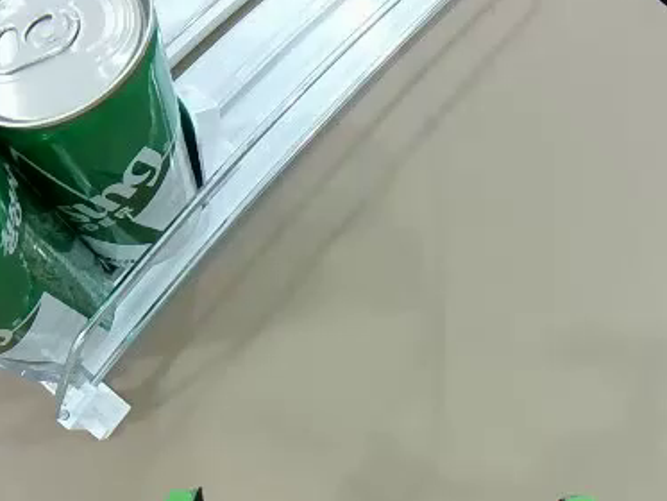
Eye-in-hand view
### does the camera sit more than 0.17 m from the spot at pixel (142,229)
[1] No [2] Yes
[2] Yes

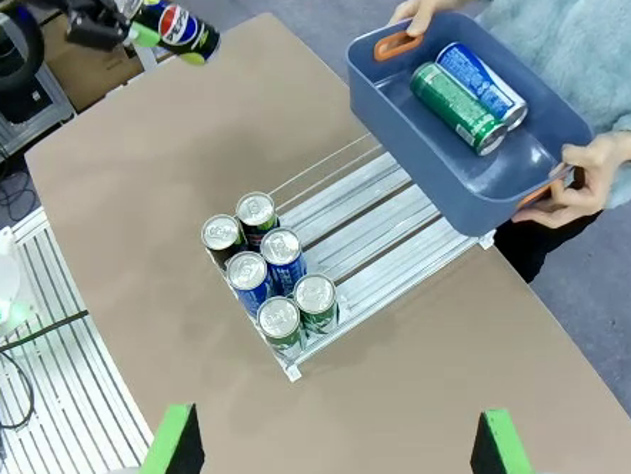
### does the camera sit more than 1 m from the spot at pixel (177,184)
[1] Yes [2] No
[2] No

